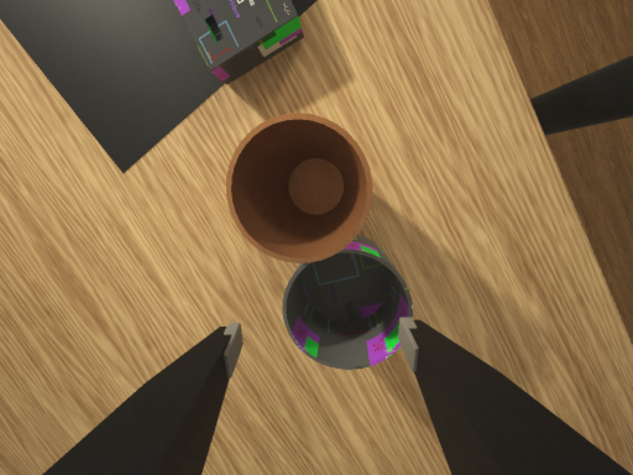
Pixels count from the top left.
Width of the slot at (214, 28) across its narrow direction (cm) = 0.7
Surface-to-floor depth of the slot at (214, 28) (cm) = 0.7
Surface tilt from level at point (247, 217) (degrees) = 83
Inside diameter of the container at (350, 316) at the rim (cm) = 8.7
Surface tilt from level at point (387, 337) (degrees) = 88
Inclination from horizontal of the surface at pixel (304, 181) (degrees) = 0
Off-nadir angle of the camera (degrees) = 13
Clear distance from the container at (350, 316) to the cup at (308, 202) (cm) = 0.8
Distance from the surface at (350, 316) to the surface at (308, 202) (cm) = 11.4
